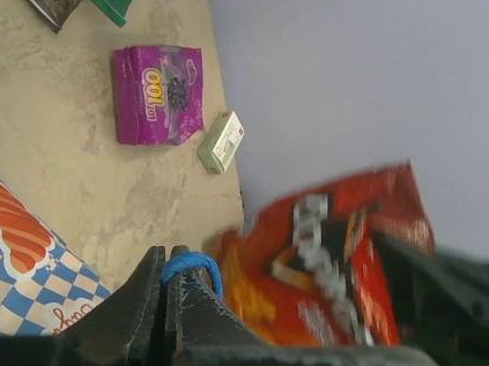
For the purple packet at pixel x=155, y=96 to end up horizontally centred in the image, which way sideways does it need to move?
right
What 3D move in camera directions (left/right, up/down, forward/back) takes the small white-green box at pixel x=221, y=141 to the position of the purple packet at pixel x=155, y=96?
left 100 mm, then up 46 mm, then back 186 mm
